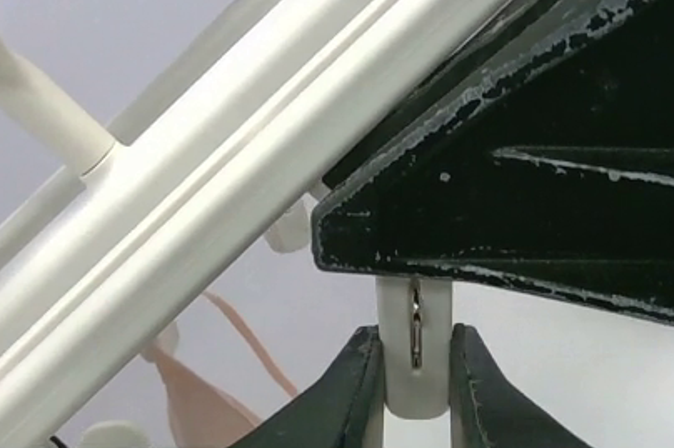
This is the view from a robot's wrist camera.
Query: how far the white dangling clip at 416,363 from gripper fingers
Answer in cm. Reply in plain English.
Result: Distance from the fingertips to the white dangling clip at 416,363: 1.3 centimetres.
